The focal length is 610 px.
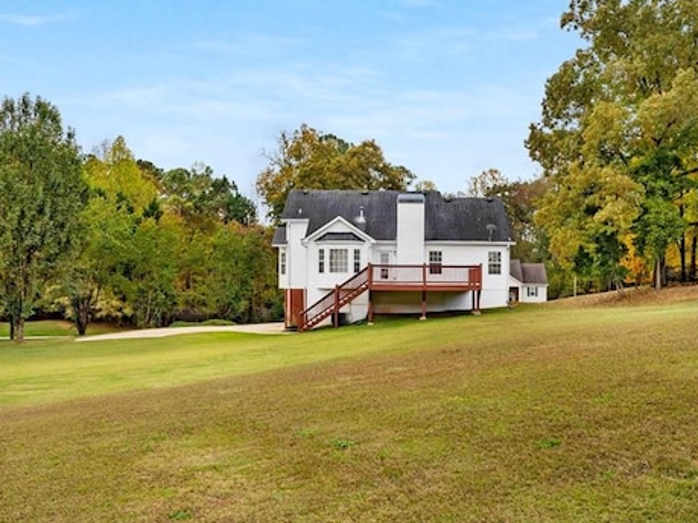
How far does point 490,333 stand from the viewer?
16.2 m

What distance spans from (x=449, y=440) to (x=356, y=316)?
23.8m

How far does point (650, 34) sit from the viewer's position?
27544 millimetres

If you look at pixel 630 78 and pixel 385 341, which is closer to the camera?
pixel 385 341

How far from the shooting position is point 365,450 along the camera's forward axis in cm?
634

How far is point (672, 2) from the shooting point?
27.6m

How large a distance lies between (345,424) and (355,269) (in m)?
22.6

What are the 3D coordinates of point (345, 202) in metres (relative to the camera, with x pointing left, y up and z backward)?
(0.12, 3.13, -32.89)

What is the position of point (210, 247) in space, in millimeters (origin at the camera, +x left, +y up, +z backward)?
(10042, 1025, -45564)

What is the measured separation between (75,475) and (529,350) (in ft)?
26.4

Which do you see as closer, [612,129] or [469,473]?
[469,473]

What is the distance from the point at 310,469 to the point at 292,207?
27203 mm

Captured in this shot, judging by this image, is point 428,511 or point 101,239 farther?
point 101,239

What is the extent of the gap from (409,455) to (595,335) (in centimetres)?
790

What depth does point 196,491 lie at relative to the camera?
18.6ft

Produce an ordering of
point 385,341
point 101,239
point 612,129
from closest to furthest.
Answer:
point 385,341, point 612,129, point 101,239

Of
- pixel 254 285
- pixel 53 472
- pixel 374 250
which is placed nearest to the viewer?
pixel 53 472

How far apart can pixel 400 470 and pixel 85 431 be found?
4813 mm

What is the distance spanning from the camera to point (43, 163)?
28382 millimetres

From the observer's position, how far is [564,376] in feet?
28.0

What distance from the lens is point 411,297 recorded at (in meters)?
30.5

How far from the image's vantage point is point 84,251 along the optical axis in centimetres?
3581

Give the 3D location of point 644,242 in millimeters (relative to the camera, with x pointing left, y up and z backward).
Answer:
(-13050, 844, -25865)
